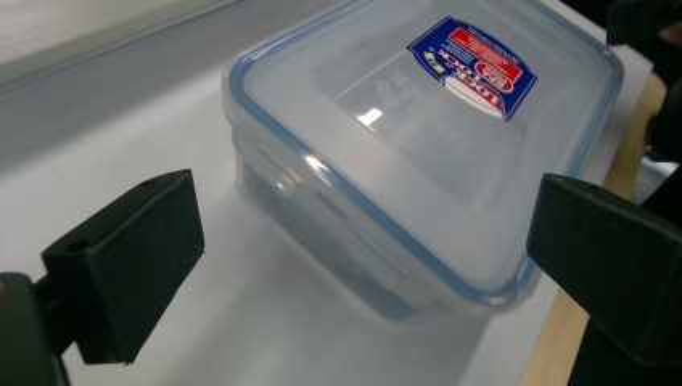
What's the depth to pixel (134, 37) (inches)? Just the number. 7.7
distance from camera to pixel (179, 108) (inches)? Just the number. 7.4
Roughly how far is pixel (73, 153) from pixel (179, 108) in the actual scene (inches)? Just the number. 2.1
